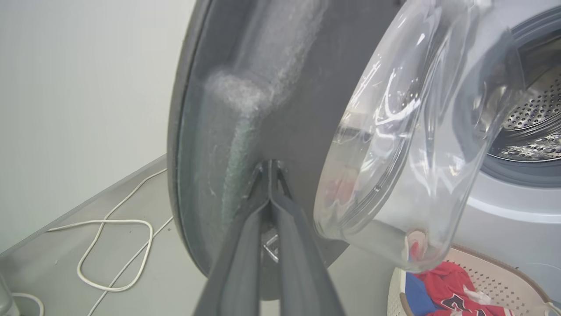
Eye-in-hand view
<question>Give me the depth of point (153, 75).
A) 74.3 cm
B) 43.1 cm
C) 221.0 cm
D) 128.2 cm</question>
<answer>A</answer>
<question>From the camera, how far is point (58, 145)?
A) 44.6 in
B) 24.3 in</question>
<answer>B</answer>
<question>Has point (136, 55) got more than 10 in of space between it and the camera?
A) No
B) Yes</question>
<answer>B</answer>
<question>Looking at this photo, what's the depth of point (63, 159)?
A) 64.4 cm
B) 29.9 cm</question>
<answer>A</answer>
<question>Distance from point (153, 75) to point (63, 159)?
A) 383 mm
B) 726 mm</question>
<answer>A</answer>
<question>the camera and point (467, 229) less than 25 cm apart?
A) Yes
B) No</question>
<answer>B</answer>
